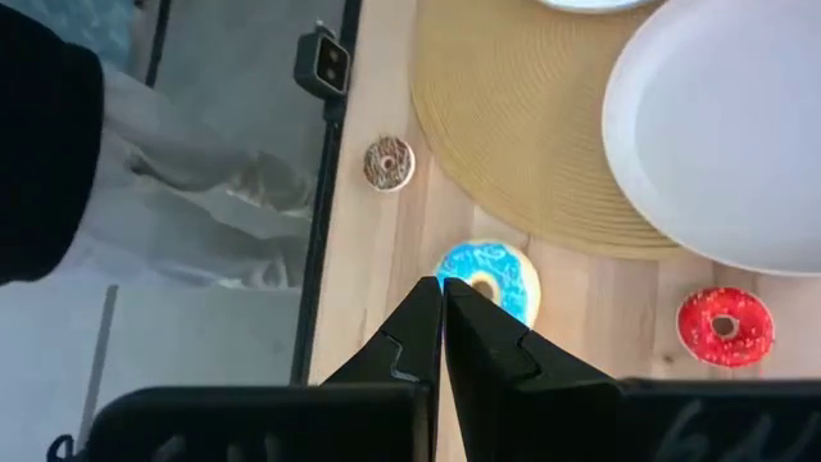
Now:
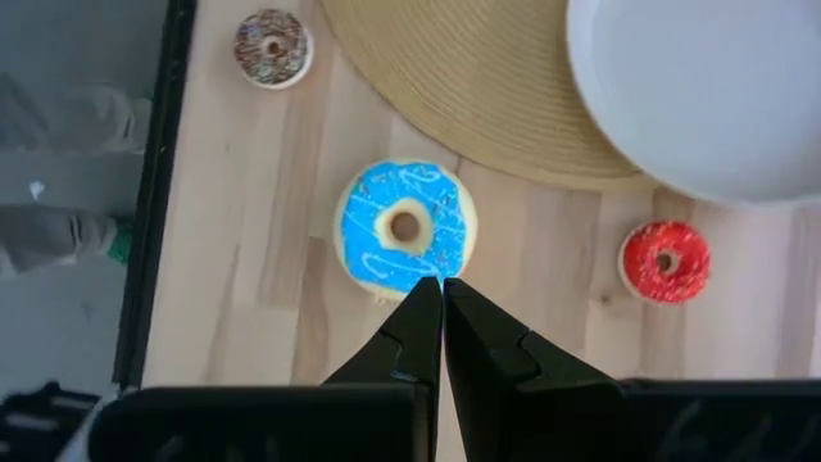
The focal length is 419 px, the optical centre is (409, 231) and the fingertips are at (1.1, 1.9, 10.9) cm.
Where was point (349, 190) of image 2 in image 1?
[438, 266]
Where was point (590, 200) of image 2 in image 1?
[648, 269]
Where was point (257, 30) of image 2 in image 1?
[377, 153]
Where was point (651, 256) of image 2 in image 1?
[704, 319]
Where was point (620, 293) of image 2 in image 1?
[682, 354]
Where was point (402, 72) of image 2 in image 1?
[479, 171]
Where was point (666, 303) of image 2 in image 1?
[726, 365]
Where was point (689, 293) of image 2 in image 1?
[750, 356]
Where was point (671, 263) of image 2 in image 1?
[733, 328]
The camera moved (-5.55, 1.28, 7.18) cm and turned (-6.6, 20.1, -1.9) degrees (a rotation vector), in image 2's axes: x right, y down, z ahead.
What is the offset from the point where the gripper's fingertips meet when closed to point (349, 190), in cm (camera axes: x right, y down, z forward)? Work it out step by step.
Same point in image 1: (438, 266)
Lens distortion: small
With the camera's turn undone = (438, 266) rotated by (6.6, -20.1, 1.9) degrees = (287, 216)
Parallax in x = 287 - 349 = -62 px
Pixels from centre = 287 - 409 = -122 px
Depth = (focal length * move right - pixels from centre * move ahead) / parallax = (419 * (-5.55) - (-122) * 7.18) / (-62) = (-2325.45 - (-875.96)) / (-62) = -1449.49 / (-62) = 23.4 cm
Right of the camera = (x - centre x) * depth / focal length = (349 - 409) * 23.4 / 419 = -3.4 cm
Down from the camera = (y - centre y) * depth / focal length = (190 - 231) * 23.4 / 419 = -2.3 cm
From the fingertips = (right, down, depth) - fingertips = (-3.4, -2.3, 23.4) - (1.1, 1.9, 10.9) = (-4.5, -4.2, 12.5) cm
Would the fingertips close on that exact spot? no
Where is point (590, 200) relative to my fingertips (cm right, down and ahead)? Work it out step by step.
Same point in image 1: (648, 269)
Lens distortion: small
With the camera's turn undone = (648, 269) rotated by (6.6, -20.1, 1.9) degrees = (479, 223)
Parallax in x = 479 - 590 = -111 px
Pixels from centre = 479 - 409 = 70 px
Depth = (focal length * move right - pixels from centre * move ahead) / parallax = (419 * (-5.55) - 70 * 7.18) / (-111) = (-2325.45 - 502.6) / (-111) = -2828.05 / (-111) = 25.5 cm
Right of the camera = (x - centre x) * depth / focal length = (590 - 409) * 25.5 / 419 = 11.0 cm
Down from the camera = (y - centre y) * depth / focal length = (200 - 231) * 25.5 / 419 = -1.9 cm
From the fingertips = (right, down, depth) - fingertips = (11.0, -1.9, 25.5) - (1.1, 1.9, 10.9) = (9.9, -3.8, 14.6) cm
Would the fingertips close on that exact spot? no
